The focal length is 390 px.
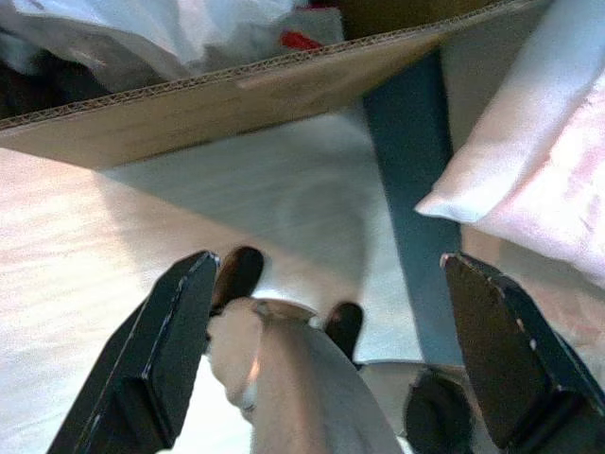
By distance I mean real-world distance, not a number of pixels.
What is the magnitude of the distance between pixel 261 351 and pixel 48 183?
1.526 feet

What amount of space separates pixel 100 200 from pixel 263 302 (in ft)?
1.202

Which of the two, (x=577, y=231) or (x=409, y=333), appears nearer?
(x=577, y=231)

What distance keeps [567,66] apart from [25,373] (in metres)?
0.726

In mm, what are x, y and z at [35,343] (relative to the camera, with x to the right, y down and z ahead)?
(-395, 173, 555)

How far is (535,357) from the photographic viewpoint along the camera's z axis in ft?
0.235

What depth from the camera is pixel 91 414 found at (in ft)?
0.202

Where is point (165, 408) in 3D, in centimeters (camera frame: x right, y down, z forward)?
(-2.7, 3.5, 7.4)

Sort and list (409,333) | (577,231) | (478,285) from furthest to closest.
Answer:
(409,333), (577,231), (478,285)

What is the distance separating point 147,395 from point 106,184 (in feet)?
1.849

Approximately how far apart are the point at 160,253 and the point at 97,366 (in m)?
0.548

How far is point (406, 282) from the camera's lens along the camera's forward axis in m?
0.680

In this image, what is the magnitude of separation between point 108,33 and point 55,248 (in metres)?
0.440

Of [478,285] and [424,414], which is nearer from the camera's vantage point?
[478,285]

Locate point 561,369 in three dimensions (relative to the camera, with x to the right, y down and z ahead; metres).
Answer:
(0.047, 0.026, 0.069)

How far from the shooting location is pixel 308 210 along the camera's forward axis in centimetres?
63.1

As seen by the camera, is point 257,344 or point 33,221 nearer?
point 257,344

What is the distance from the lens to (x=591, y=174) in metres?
0.214

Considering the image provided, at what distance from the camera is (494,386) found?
8.5cm

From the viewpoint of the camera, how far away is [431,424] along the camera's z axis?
267 millimetres

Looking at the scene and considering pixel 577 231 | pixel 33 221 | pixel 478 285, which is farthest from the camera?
pixel 33 221

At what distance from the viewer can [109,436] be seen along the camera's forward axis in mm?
62

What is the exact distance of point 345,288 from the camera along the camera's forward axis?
656mm
